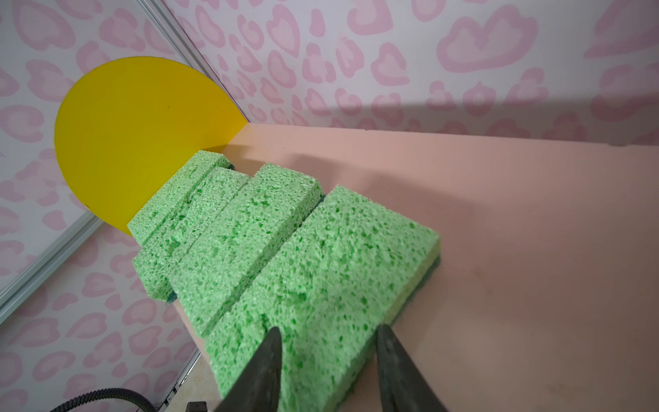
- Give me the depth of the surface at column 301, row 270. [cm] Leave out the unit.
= 12.0
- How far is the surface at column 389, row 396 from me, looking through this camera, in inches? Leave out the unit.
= 3.1
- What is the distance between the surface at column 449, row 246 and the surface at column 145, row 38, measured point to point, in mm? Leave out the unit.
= 706
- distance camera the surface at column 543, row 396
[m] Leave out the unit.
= 0.080
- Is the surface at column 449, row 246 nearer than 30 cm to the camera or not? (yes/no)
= yes
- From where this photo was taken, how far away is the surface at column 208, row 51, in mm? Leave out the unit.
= 544
